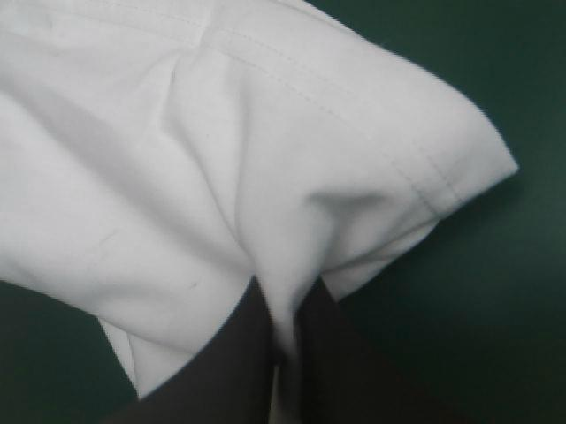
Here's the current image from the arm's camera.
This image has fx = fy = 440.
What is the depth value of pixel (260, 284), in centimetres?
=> 10.8 cm
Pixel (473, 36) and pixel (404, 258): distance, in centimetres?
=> 6.9 cm
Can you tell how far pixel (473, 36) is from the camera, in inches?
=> 5.2 in
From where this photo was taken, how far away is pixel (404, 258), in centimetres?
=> 13.2 cm
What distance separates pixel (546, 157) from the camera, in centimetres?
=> 11.6 cm
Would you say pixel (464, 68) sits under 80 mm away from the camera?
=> no
